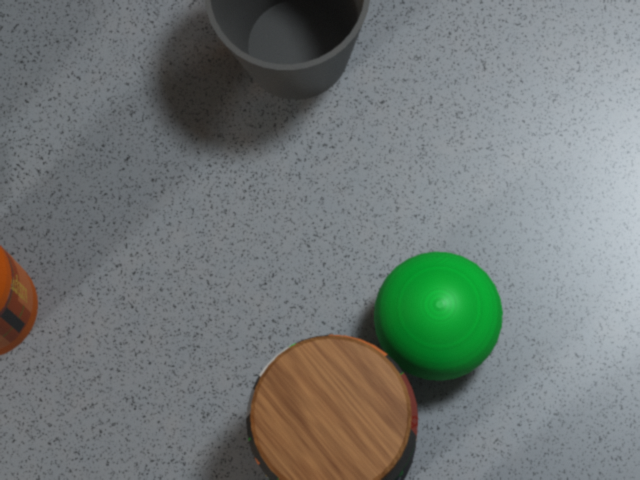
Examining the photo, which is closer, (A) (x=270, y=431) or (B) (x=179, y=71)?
(A) (x=270, y=431)

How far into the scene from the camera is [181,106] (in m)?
1.06

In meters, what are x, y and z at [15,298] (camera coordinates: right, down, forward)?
(-0.155, 0.030, 0.986)

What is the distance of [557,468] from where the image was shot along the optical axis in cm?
101.6

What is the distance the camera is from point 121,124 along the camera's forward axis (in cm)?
106.4

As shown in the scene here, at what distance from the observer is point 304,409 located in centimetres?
92.4

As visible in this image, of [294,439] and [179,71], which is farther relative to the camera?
[179,71]

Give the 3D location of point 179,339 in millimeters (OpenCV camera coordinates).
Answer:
(-75, 53, 1038)

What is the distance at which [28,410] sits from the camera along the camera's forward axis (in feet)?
3.39

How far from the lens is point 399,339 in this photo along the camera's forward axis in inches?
38.51

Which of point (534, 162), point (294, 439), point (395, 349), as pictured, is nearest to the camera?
point (294, 439)

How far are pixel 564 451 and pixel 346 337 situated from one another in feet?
0.52

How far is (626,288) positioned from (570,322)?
0.116 ft

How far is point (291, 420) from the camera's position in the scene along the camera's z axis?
36.33 inches

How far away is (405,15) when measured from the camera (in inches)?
42.18

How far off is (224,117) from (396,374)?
210mm

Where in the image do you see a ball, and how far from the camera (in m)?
(438,315), 0.968 m

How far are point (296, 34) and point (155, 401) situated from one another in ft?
0.71
